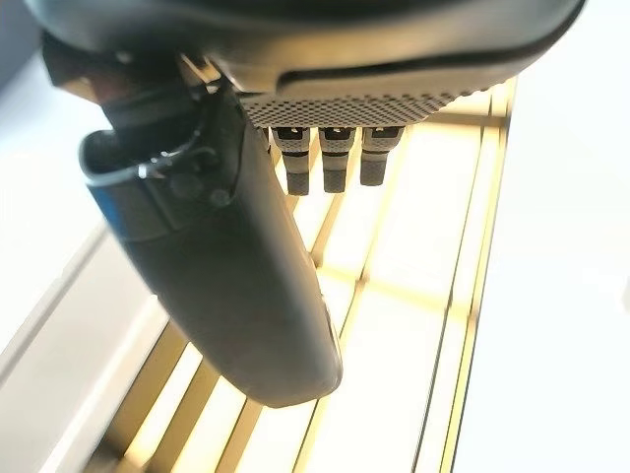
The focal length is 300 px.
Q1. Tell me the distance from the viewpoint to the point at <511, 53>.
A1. Roughly 0.046 metres.

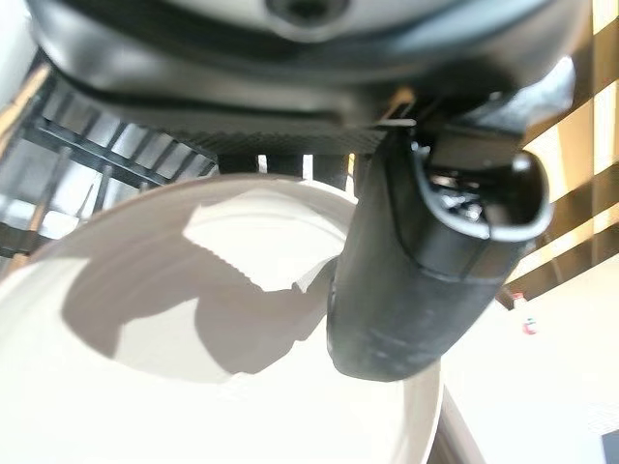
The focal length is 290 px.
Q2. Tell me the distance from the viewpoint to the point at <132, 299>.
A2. Roughly 0.113 metres.

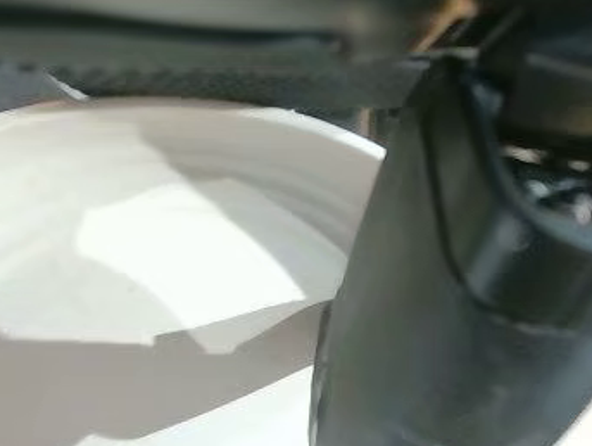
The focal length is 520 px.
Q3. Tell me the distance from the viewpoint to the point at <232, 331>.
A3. Roughly 0.130 metres.

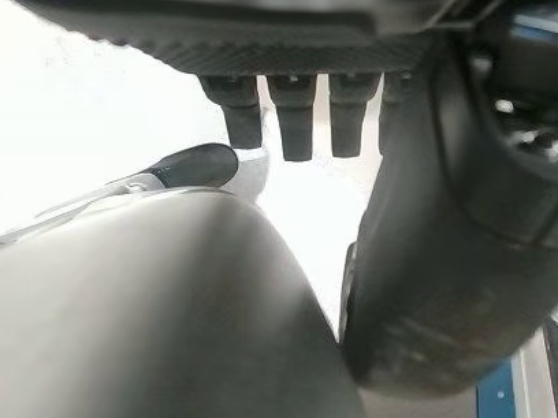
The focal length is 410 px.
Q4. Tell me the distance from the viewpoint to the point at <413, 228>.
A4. Roughly 0.058 metres.

